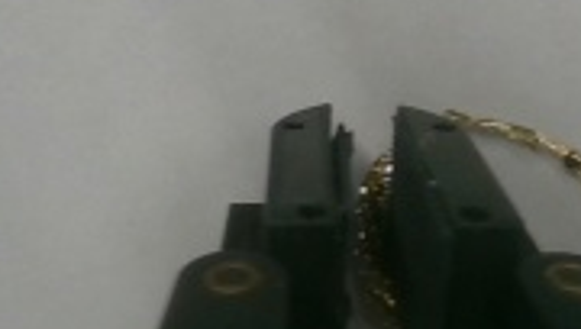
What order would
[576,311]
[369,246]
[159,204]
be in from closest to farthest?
1. [576,311]
2. [369,246]
3. [159,204]

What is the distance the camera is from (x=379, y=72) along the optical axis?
124 millimetres

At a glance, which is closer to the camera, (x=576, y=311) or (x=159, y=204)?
(x=576, y=311)

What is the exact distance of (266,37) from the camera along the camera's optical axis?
0.127 m

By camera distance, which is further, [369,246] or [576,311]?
[369,246]

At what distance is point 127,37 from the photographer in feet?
0.416

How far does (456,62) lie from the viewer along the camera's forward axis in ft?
0.410

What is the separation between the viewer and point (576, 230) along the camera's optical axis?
0.372 ft

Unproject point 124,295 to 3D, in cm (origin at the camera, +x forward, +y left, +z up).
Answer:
(10.9, 2.6, -2.0)

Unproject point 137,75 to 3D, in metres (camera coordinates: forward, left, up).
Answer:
(0.124, 0.027, 0.016)

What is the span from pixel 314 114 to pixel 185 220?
0.092 ft

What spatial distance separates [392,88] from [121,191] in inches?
1.95

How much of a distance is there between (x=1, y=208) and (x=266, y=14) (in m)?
0.057

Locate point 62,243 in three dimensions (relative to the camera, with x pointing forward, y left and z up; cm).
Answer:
(11.2, 3.6, -1.2)

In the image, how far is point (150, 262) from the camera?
111 mm

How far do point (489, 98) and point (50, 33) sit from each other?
8.0 cm

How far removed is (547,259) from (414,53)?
0.063 metres

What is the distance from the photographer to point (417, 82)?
0.124 meters

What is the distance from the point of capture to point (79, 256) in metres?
0.111

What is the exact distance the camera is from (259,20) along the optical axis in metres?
0.128

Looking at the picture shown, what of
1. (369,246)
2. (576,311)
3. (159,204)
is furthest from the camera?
(159,204)

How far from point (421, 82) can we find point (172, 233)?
1.98 inches
